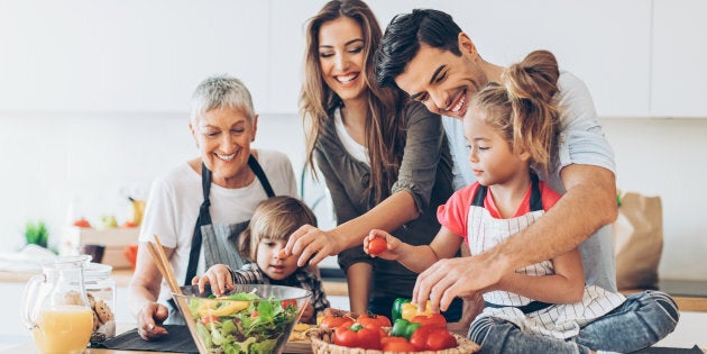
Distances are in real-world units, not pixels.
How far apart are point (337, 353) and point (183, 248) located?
96 centimetres

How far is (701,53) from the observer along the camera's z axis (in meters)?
3.36

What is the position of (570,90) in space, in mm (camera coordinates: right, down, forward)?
(463, -184, 2021)

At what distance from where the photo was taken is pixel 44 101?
3809 mm

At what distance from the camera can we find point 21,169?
4.28 m

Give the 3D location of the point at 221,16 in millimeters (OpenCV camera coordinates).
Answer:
(-506, -616, 3637)

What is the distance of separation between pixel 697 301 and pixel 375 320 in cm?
178

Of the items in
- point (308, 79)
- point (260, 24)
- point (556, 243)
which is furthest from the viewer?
point (260, 24)

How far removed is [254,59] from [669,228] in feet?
5.80

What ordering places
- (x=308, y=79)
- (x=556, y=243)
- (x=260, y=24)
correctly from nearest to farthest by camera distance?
(x=556, y=243), (x=308, y=79), (x=260, y=24)

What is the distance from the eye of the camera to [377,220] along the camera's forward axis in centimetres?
225

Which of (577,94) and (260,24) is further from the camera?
(260,24)

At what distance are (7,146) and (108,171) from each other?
50cm

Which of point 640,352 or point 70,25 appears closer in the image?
point 640,352

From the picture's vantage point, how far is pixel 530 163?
6.82 feet

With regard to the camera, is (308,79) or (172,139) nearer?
(308,79)

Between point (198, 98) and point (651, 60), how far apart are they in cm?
177

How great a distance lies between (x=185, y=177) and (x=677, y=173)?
2139 millimetres

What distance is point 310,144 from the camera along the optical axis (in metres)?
2.51

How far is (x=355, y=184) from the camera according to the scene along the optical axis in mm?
2518

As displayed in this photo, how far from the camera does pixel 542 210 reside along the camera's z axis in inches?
79.5

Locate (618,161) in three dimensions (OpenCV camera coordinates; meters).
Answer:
(1.07, -0.06, 3.80)

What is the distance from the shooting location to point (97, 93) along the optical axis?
3.77 m
